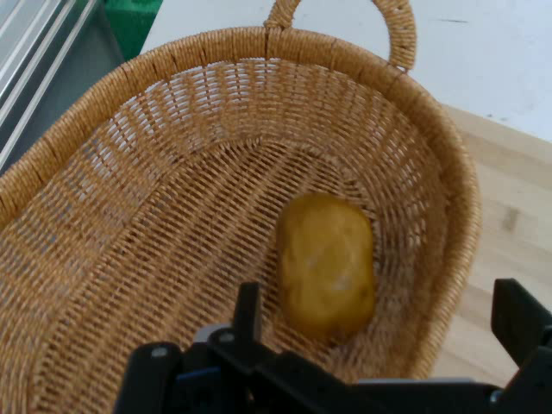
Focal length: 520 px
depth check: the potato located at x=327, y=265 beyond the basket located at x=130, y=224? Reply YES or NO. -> NO
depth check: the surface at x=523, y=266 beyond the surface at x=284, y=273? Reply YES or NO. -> YES
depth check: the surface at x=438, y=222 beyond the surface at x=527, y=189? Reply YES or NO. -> NO
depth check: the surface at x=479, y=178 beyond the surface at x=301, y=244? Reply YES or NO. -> YES
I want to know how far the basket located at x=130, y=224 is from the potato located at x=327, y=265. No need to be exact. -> about 16 cm
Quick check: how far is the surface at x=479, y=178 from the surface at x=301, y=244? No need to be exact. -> about 16 cm
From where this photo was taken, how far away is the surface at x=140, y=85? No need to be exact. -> about 37 cm
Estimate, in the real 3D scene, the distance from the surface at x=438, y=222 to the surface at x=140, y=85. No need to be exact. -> about 22 cm
